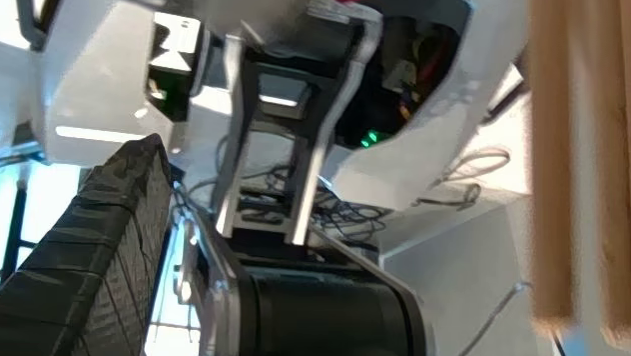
**does point (x=54, y=38) sit closer to the lens than point (x=13, y=143) does
(yes/no)**
Yes

**Who's closer to the camera, point (x=307, y=325) or point (x=145, y=89)?**
point (x=307, y=325)

**What distance is point (x=88, y=148) from the camera at, in cm?**
91.3

**the camera and point (x=83, y=64) less than 200cm apart? (yes/no)**
Yes

**Let me know the depth of point (x=16, y=171). Give it in cm.**
154.0

**How far is it from point (x=16, y=171) over to point (x=307, y=325), in cm?**
124.6

